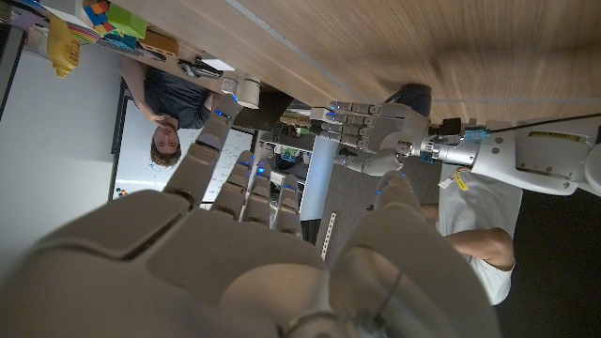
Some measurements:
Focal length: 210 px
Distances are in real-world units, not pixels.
I want to know how far the spot at (145, 125) is from the spot at (422, 24).
Approximately 1.98 m.
How far is it from the spot at (91, 104) over to the spot at (503, 50)?
Approximately 2.32 m.
How far away does the spot at (503, 50) sit from the point where this was shot?
Approximately 0.29 m.
depth from camera for the spot at (145, 125)
Approximately 1.68 m.
Find which of the spot at (335, 228) and the spot at (422, 24) lies farther from the camera.
The spot at (335, 228).
the spot at (53, 168) or the spot at (520, 88) nearer to camera
The spot at (520, 88).
camera to the spot at (91, 104) distance pls
Approximately 1.61 m.
